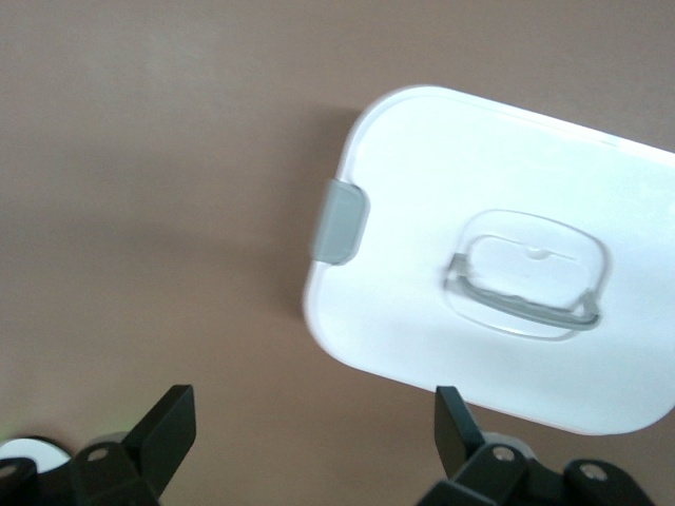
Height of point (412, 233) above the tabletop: 0.143 m.
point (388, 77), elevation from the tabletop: 0.000 m.
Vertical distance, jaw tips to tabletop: 0.330 m.
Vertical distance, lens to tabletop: 0.473 m.
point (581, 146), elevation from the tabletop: 0.138 m.
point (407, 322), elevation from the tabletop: 0.140 m.
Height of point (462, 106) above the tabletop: 0.143 m.
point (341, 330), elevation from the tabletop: 0.143 m.
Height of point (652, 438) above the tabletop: 0.050 m.
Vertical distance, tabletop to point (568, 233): 0.134 m.
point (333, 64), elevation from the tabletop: 0.000 m.
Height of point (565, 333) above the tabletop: 0.134 m.
